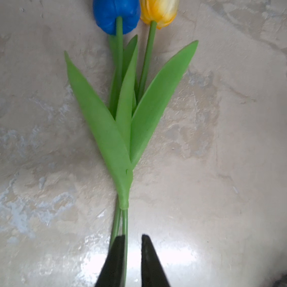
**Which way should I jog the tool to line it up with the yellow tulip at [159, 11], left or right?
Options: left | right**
right

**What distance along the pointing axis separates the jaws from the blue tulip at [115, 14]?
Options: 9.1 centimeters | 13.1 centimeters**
9.1 centimeters

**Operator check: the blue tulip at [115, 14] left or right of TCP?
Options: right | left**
left

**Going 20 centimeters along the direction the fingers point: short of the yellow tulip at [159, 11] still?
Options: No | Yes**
No

